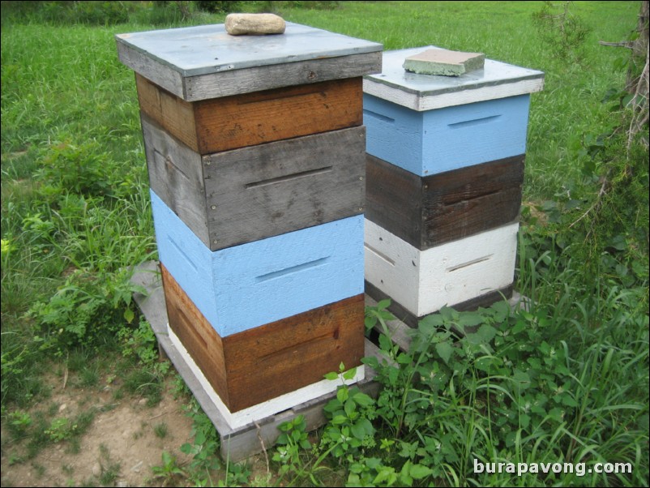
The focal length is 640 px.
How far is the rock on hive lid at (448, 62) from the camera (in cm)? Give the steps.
Edges: (404, 59), (483, 66)
True size ≈ 30.1 cm
Apparent size = √((483 − 404)² + (66 − 59)²) = 79 px
Distance = focal length × true size / apparent size = 640 × 30.1 / 79 = 243.8 cm
